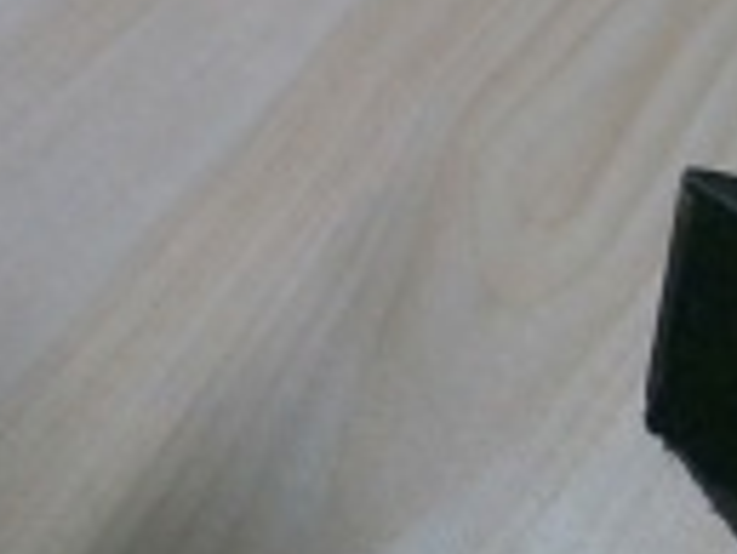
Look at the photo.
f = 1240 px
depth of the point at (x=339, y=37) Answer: I'd say 6.6 inches.
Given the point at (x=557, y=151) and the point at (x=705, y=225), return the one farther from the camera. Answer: The point at (x=557, y=151) sits farther back.
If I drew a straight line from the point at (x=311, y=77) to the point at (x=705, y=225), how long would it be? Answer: Approximately 2.9 inches.
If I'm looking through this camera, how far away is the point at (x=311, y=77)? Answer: 6.3 inches.
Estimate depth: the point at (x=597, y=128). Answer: The point at (x=597, y=128) sits about 7.0 inches away.
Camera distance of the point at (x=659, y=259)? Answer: Roughly 6.8 inches.
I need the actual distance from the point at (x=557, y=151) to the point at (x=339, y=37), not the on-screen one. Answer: Just about 1.3 inches.
